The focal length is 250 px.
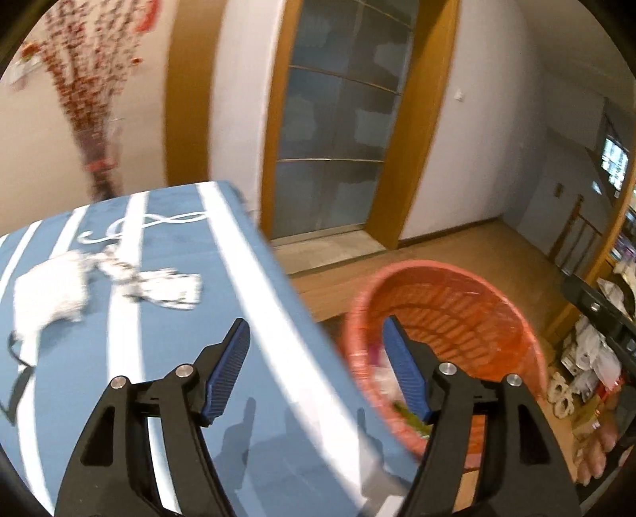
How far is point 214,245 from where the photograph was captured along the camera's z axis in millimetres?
270

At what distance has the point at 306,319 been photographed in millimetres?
210

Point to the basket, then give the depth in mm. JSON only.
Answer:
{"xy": [469, 302], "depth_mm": 325}

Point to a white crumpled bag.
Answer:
(52, 294)

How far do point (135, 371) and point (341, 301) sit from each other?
3.891 feet

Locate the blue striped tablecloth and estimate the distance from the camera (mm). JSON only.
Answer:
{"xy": [175, 358], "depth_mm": 153}

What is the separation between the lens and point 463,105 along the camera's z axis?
1223 millimetres

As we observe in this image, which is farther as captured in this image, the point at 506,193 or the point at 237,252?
the point at 506,193

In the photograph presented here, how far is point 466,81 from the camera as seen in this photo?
1093 millimetres

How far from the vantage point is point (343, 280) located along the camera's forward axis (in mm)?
1415

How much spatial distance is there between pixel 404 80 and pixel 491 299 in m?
1.527

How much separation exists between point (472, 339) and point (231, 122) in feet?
2.940

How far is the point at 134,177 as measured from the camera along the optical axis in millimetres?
627

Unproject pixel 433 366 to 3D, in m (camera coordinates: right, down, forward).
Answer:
(0.042, 0.039, 0.075)

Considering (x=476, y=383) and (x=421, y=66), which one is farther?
(x=421, y=66)

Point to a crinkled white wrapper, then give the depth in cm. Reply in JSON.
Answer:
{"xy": [167, 288], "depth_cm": 19.8}

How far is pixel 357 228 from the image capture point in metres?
1.870

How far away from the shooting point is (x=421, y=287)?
33.9cm

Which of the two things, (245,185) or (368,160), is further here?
(368,160)

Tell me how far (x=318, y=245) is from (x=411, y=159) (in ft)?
2.722

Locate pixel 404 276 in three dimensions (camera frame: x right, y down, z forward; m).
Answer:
(0.118, 0.025, 0.316)
